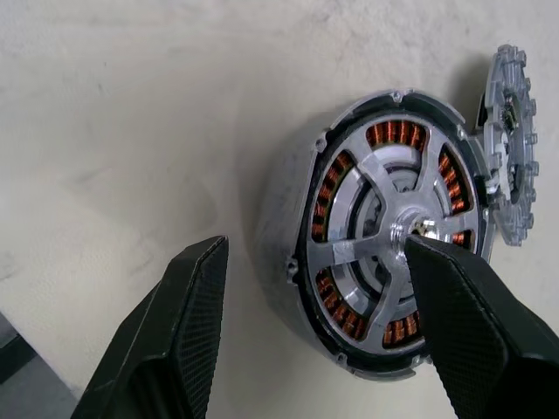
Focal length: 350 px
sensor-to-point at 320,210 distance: 113 mm
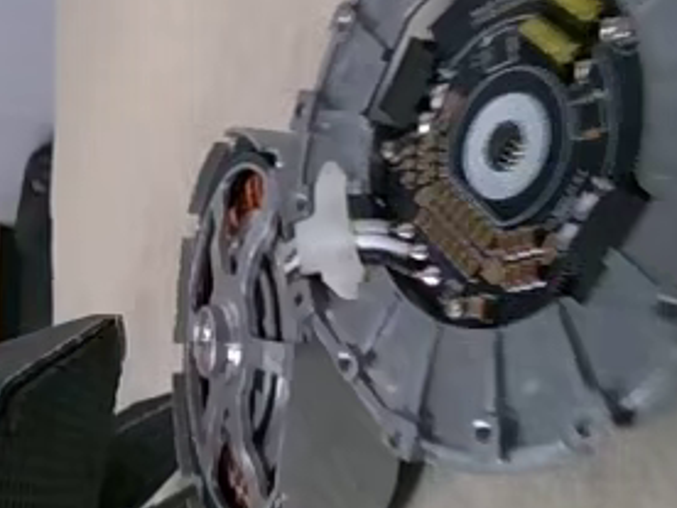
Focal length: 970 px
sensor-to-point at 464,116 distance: 137 mm
